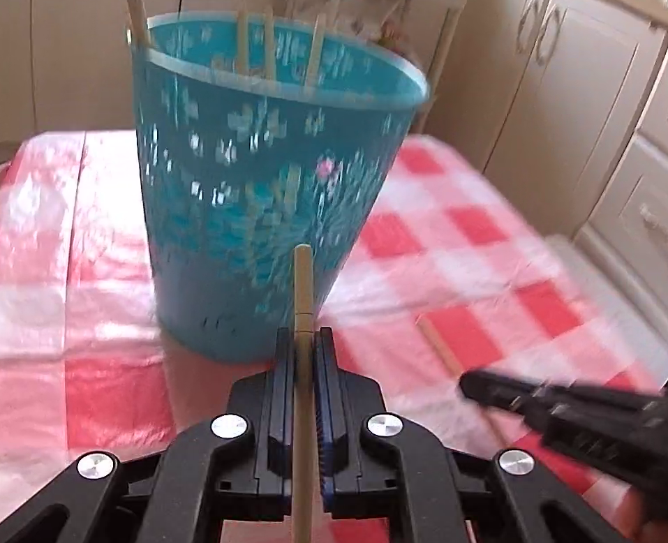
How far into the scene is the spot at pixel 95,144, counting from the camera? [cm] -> approx. 34.9 centimetres
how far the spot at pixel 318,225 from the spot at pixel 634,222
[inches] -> approx. 31.4 inches
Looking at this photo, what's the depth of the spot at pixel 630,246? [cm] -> approx. 70.6 centimetres
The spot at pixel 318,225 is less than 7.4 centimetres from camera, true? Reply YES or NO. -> NO
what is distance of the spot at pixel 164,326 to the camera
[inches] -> approx. 9.2 inches
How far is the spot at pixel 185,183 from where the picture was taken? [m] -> approx. 0.152 metres
